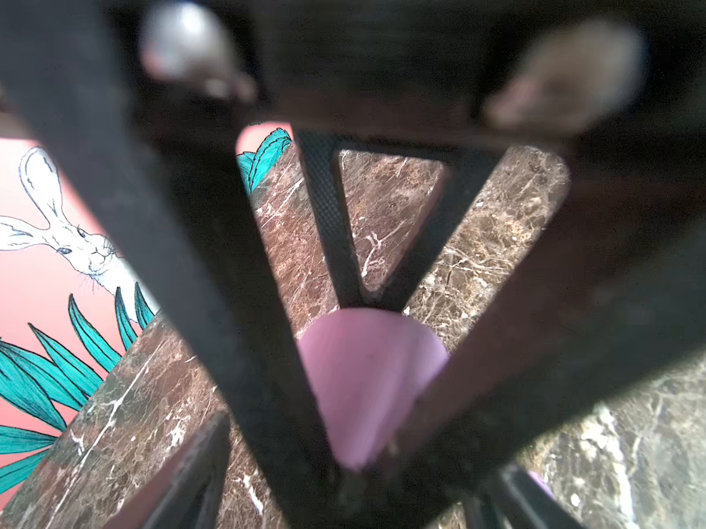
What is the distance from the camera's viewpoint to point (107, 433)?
41.7cm

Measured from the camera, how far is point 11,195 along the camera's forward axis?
1.311ft

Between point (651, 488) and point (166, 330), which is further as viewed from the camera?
point (166, 330)

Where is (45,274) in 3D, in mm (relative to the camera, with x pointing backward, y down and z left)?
(-441, 15, 484)

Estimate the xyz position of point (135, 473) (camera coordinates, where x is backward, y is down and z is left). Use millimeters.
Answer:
(-357, 239, 266)

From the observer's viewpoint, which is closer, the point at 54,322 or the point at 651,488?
the point at 651,488

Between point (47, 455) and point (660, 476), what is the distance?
0.723m

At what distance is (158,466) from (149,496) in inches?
15.31

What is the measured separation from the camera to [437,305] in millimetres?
310

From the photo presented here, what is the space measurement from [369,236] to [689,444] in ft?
1.025

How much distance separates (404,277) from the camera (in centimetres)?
10.0

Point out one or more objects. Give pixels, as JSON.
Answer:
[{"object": "case", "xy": [369, 380]}]

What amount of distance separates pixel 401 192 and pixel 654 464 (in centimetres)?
33.3

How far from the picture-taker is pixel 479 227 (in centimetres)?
34.0

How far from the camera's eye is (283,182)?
60.3 centimetres

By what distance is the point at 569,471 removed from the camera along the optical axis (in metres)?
0.207

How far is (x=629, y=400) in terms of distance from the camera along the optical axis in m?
0.215

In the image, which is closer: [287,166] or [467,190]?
[467,190]
